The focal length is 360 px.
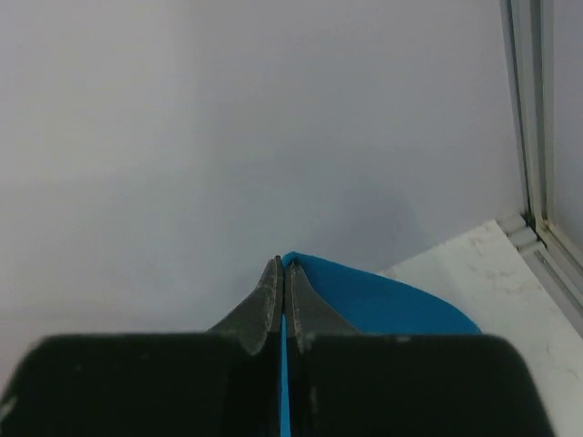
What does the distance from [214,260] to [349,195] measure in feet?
0.753

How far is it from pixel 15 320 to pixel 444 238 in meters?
0.731

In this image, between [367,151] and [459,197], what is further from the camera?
[459,197]

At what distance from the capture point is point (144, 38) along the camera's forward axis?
305 millimetres

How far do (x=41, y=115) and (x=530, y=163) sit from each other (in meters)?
0.582

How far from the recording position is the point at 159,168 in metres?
0.408

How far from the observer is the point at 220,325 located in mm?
82

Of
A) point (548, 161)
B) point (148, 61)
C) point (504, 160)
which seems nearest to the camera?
point (148, 61)

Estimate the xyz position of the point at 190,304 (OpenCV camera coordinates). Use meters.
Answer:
(-0.177, 0.152, 0.635)

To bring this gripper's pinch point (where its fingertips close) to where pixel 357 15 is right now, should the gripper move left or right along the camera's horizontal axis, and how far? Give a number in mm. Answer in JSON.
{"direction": "right", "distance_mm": 63}

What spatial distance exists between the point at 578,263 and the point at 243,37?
0.552m

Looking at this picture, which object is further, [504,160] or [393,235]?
[393,235]

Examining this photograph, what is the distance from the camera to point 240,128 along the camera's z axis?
1.268 ft

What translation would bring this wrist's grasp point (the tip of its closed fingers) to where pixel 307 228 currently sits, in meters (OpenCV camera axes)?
(0.028, -0.006, 0.384)

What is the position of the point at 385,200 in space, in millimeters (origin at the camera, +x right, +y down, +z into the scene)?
(138, -27, 513)

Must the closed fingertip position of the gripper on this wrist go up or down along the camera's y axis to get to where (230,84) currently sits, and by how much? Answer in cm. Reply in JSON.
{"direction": "up", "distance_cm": 15.3}

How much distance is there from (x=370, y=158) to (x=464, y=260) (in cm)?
26.9

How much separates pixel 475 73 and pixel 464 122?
0.063 metres

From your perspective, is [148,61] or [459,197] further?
[459,197]

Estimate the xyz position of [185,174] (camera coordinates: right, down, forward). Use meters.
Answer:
(-0.123, -0.053, 0.419)

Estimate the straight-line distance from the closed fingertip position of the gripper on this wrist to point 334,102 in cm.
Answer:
27.9

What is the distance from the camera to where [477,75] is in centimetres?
38.4

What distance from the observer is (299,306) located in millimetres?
95

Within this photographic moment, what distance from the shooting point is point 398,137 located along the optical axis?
430 millimetres

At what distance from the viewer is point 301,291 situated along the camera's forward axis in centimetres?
10.7

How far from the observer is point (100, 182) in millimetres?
407

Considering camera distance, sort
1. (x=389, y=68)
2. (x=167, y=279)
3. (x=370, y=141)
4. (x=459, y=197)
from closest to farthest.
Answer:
(x=389, y=68), (x=370, y=141), (x=459, y=197), (x=167, y=279)
